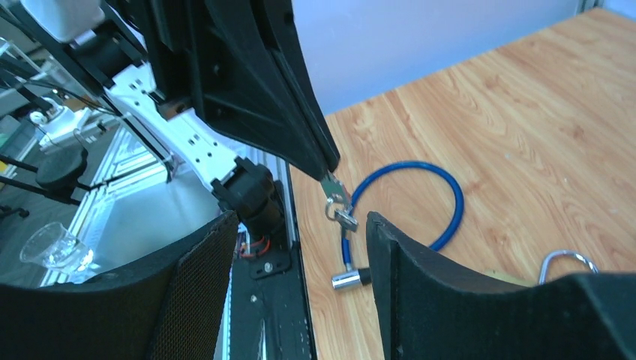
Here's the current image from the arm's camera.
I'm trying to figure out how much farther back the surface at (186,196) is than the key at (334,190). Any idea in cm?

Approximately 53.3 centimetres.

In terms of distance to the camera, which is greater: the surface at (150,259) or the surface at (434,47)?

I think the surface at (434,47).

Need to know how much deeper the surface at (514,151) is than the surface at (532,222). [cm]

Roughly 7.9 centimetres.

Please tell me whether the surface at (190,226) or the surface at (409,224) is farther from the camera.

The surface at (190,226) is the more distant one.

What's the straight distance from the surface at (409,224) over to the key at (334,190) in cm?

Best guess: 32.9 centimetres.

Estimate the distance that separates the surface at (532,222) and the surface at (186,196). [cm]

Around 65.0 centimetres.

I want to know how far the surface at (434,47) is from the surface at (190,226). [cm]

It comes to 64.9 centimetres.

